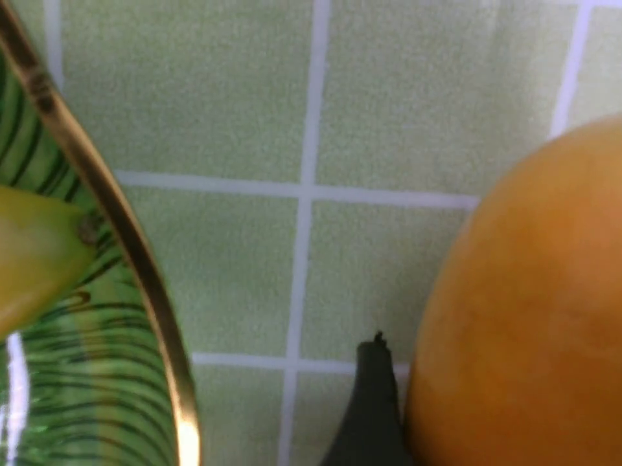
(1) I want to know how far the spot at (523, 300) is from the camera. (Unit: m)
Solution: Approximately 0.079m.
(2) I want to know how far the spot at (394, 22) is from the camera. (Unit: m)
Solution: Approximately 0.120m.
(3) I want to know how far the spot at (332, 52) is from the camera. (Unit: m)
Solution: Approximately 0.121m.
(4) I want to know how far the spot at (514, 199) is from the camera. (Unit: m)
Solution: Approximately 0.089m.
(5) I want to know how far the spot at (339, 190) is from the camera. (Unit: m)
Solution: Approximately 0.130m.
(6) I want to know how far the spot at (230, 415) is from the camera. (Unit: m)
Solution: Approximately 0.144m.
